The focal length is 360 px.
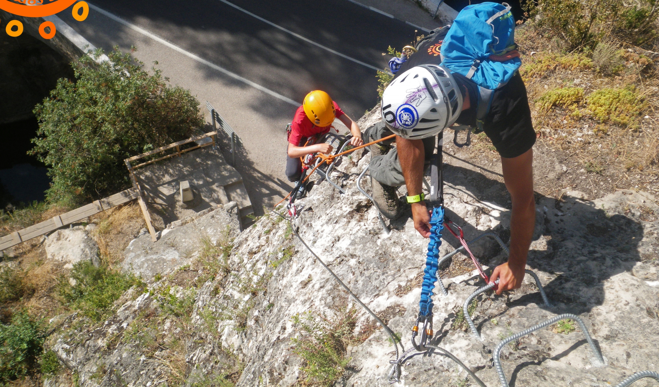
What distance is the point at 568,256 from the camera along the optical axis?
303 cm

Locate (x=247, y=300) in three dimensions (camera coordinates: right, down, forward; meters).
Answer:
(-0.98, 1.29, 4.35)

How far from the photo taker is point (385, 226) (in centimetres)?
376

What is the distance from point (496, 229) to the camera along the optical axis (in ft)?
11.2

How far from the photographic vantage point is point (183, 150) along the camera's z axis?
905 centimetres

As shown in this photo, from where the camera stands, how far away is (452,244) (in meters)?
3.36

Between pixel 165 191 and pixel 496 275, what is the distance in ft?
27.2

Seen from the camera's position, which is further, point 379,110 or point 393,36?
point 393,36

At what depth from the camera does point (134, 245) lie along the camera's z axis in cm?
796

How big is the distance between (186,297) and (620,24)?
686 cm

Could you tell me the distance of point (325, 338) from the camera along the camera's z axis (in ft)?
10.1

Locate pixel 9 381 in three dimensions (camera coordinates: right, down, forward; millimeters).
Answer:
(-5724, 3359, 6473)

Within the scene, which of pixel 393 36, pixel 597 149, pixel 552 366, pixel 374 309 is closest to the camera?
pixel 552 366

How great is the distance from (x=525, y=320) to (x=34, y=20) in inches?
593

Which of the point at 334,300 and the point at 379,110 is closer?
the point at 334,300

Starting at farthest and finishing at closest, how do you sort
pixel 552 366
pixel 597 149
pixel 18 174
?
pixel 18 174 > pixel 597 149 > pixel 552 366

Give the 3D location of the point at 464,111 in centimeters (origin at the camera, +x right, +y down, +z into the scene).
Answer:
(89, -54, 238)

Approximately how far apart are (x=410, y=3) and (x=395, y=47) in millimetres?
2834

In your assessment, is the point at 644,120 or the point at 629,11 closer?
the point at 644,120

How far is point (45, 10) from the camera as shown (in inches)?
444

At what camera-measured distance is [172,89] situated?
9672 millimetres

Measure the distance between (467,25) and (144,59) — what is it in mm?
10947

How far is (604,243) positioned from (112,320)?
6.23 m
